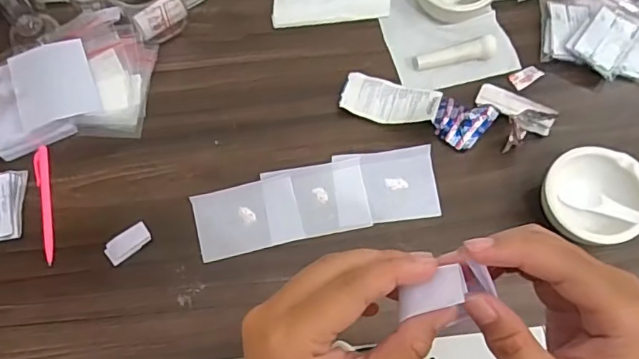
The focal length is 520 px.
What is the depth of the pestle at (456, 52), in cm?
60.0
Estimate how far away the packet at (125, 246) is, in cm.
54.5
